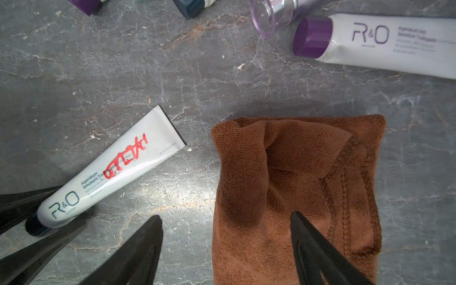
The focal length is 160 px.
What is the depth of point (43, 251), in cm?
14.0
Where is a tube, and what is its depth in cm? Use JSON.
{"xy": [410, 45], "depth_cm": 12.7}
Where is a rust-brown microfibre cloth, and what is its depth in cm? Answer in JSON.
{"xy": [300, 164], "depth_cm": 12.3}
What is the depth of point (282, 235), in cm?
13.7
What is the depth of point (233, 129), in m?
0.123
